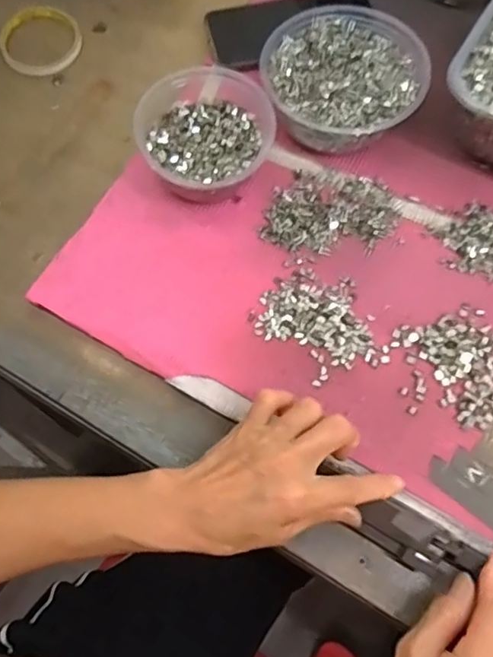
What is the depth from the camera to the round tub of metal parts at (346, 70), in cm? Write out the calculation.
Opposite edges: (259, 75), (431, 75)
Real span across the view ≈ 15.1 cm
Span in pixels = 431 − 259 = 172 px
Focal length ≈ 570 px
Distance = focal length × real span ÷ span in pixels = 570 × 15.1 ÷ 172 = 50.0 cm
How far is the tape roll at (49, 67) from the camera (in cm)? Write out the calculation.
Opposite edges: (0, 42), (82, 42)
Real span across the view ≈ 8.8 cm
Span in pixels = 82 − 0 = 82 px
Distance = focal length × real span ÷ span in pixels = 570 × 8.8 ÷ 82 = 61.2 cm
